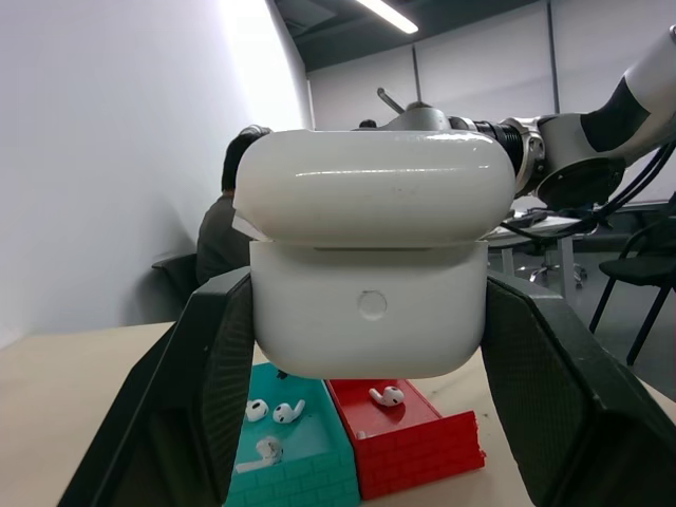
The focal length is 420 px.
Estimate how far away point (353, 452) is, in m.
0.226
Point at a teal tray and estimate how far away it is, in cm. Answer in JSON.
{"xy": [315, 474], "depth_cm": 22.5}
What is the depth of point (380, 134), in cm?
7.8
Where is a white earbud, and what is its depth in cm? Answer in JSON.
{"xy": [282, 414], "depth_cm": 33.3}
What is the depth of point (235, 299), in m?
0.078
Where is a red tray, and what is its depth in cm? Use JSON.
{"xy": [409, 446], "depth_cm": 22.2}
